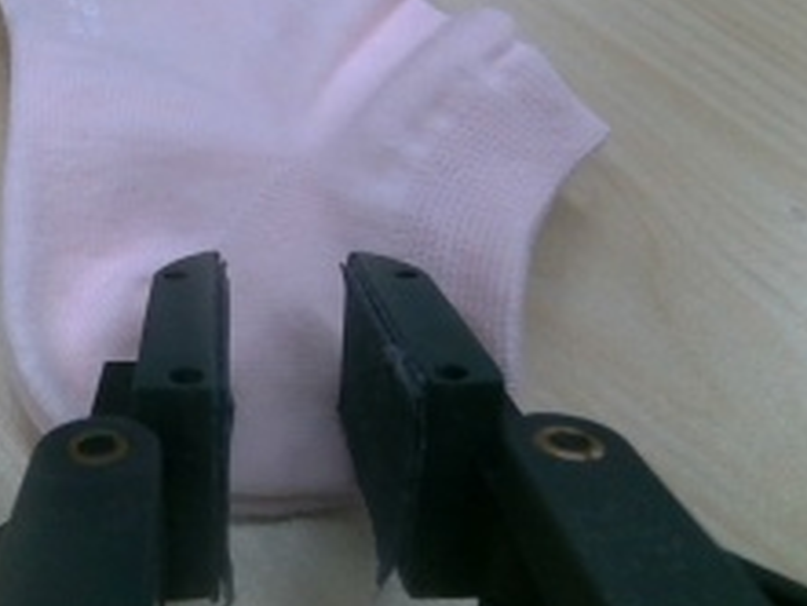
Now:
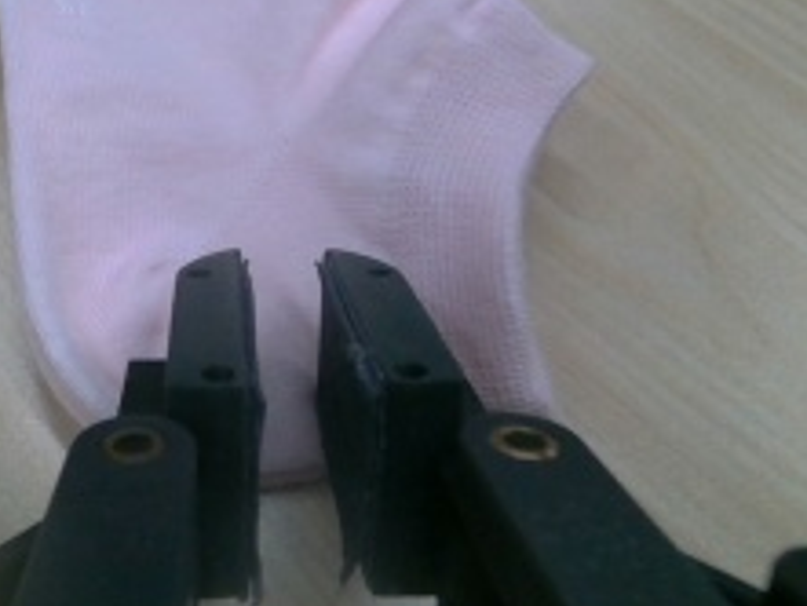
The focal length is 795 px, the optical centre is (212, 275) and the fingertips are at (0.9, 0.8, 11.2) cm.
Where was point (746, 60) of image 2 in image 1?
[694, 103]
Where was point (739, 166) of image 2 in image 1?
[690, 213]
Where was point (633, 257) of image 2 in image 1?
[588, 313]
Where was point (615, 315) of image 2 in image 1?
[570, 375]
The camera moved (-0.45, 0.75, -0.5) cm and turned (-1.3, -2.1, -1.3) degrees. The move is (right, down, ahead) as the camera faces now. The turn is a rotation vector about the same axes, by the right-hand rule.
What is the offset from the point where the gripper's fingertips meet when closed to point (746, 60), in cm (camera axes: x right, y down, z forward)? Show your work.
Same point in image 1: (694, 103)
Lens distortion: small
With the camera's turn undone = (694, 103) rotated by (1.3, 2.1, 1.3) degrees = (742, 91)
Disparity in y = 91 - 60 = 31 px
Pixels from centre = 91 - 275 = -184 px
Depth = (focal length * move down - pixels from centre * move ahead) / disparity = (795 * 0.75 - (-184) * (-0.5)) / 31 = (596.25 - 92) / 31 = 504.25 / 31 = 16.3 cm
Right of the camera ≈ 11.1 cm
Down from the camera ≈ -4.5 cm
From the fingertips = (right, down, depth) - fingertips = (11.1, -4.5, 16.3) - (0.9, 0.8, 11.2) = (10.2, -5.3, 5.1) cm
Between the fingers? no
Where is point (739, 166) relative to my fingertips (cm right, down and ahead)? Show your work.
Same point in image 1: (690, 213)
Lens distortion: small
With the camera's turn undone = (690, 213) rotated by (1.3, 2.1, 1.3) degrees = (733, 205)
Disparity in y = 205 - 166 = 39 px
Pixels from centre = 205 - 275 = -70 px
Depth = (focal length * move down - pixels from centre * move ahead) / disparity = (795 * 0.75 - (-70) * (-0.5)) / 39 = (596.25 - 35) / 39 = 561.25 / 39 = 14.4 cm
Right of the camera ≈ 9.7 cm
Down from the camera ≈ -2.0 cm
From the fingertips = (right, down, depth) - fingertips = (9.7, -2.0, 14.4) - (0.9, 0.8, 11.2) = (8.8, -2.8, 3.2) cm
Between the fingers? no
